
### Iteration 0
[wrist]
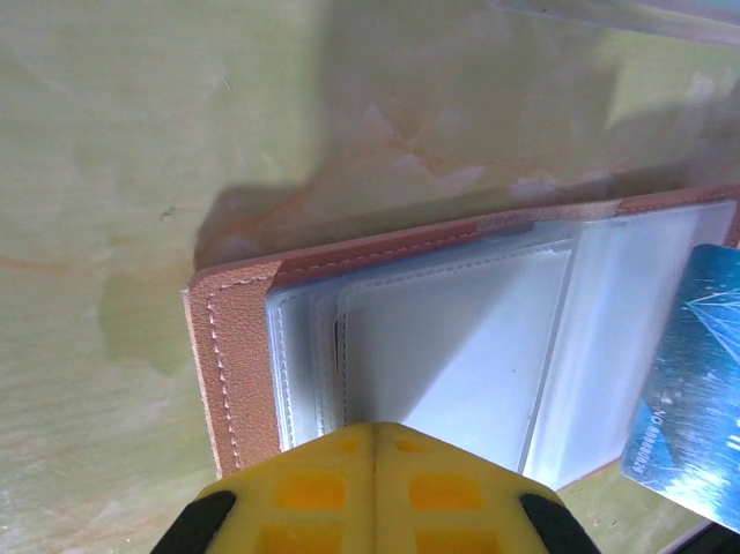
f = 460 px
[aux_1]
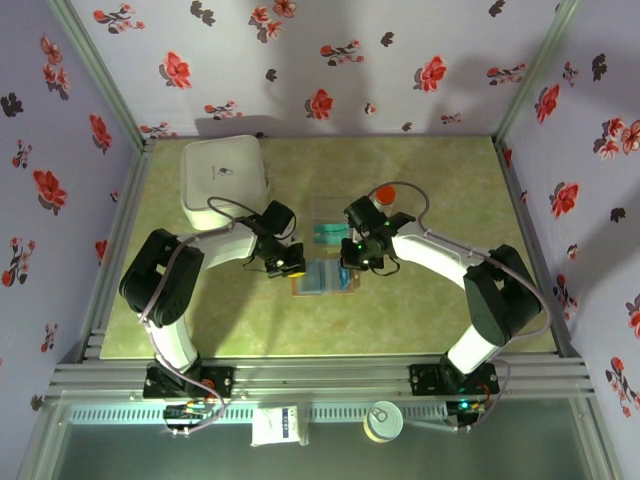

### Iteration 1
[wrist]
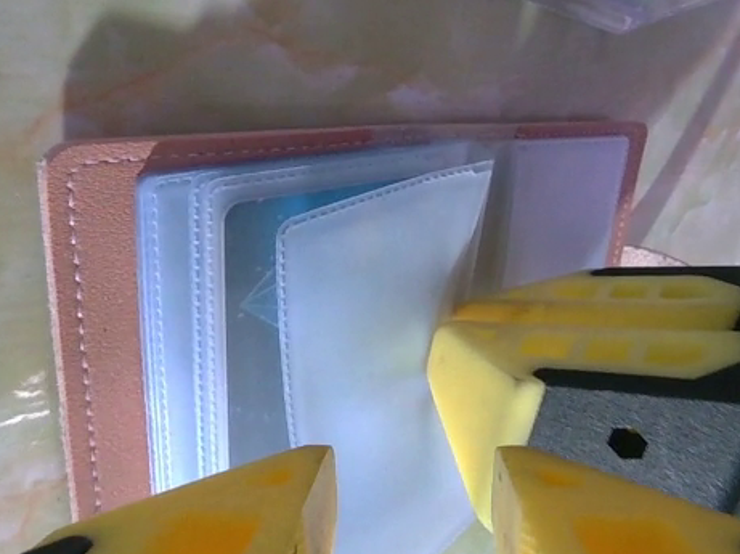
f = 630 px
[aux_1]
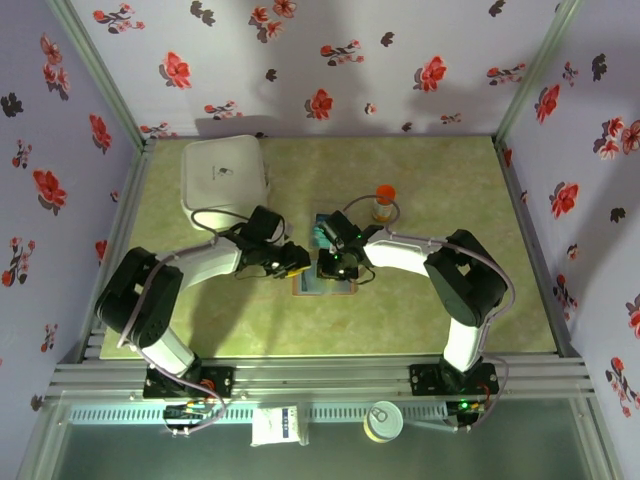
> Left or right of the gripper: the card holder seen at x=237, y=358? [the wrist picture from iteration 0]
left
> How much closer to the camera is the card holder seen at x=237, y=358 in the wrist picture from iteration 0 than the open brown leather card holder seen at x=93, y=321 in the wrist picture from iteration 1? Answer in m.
0.026 metres
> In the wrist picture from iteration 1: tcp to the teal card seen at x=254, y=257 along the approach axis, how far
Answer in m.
0.026 metres
